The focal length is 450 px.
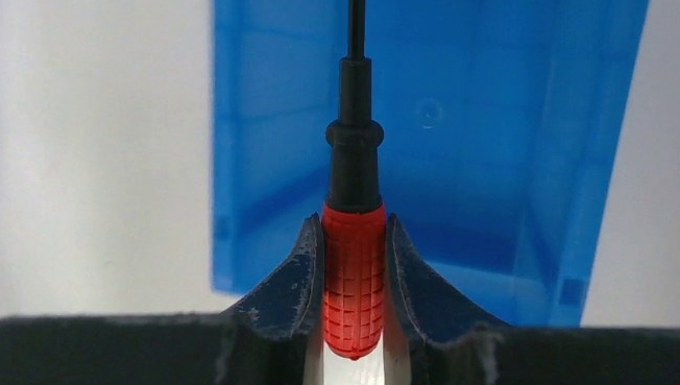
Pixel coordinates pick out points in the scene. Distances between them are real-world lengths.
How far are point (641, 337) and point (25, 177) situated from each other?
0.449m

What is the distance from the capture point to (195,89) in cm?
31.0

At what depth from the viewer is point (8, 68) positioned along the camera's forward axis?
359mm

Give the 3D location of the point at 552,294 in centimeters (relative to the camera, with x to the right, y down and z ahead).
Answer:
(8.0, 3.8, 16.6)

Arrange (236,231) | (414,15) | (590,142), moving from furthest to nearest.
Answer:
(414,15) > (236,231) > (590,142)

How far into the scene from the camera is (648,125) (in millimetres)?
229

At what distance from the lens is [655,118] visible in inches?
8.92

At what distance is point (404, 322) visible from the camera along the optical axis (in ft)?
0.231

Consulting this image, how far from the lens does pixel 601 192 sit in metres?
0.152

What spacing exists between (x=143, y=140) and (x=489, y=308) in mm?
265

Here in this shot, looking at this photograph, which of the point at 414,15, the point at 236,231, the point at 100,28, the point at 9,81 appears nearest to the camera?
the point at 236,231

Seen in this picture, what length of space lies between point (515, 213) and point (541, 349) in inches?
9.51

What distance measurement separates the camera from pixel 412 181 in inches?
10.73

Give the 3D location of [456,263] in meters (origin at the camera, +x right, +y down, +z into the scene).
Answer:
(0.070, 0.043, 0.270)

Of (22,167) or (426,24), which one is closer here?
(426,24)

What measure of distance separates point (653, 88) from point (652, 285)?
0.365 ft

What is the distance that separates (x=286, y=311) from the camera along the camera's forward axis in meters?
0.078

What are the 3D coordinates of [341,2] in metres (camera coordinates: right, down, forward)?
(0.001, -0.113, 0.264)

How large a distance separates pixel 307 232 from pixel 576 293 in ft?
0.331

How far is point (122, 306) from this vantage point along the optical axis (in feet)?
1.253

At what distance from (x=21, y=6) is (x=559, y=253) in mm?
400

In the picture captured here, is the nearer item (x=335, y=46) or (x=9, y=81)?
(x=335, y=46)

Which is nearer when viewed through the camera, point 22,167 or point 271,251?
point 271,251
